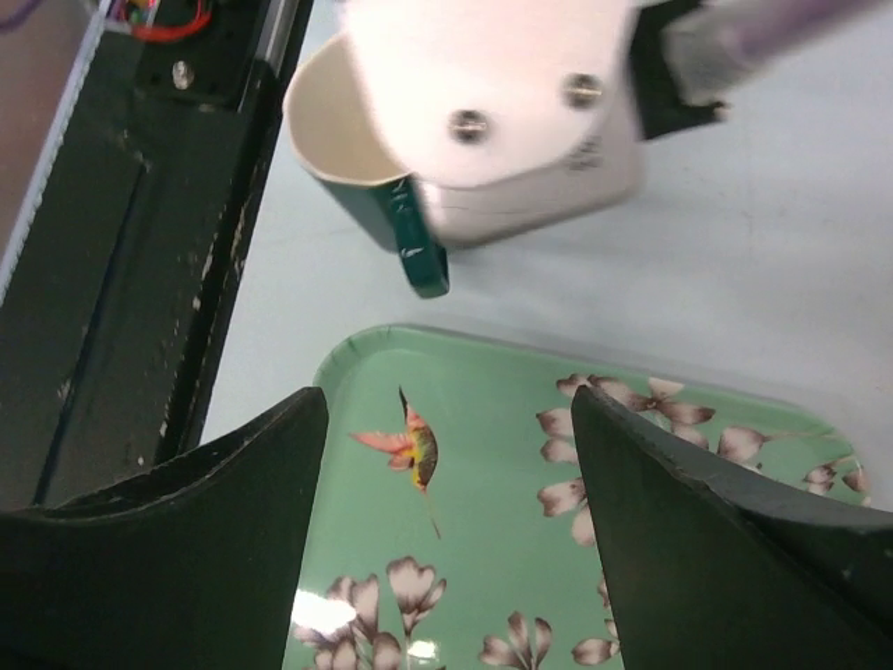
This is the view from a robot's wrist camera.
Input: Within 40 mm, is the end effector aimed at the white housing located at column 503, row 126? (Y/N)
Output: N
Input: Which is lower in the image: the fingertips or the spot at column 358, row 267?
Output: the fingertips
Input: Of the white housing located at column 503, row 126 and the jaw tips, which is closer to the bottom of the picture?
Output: the jaw tips
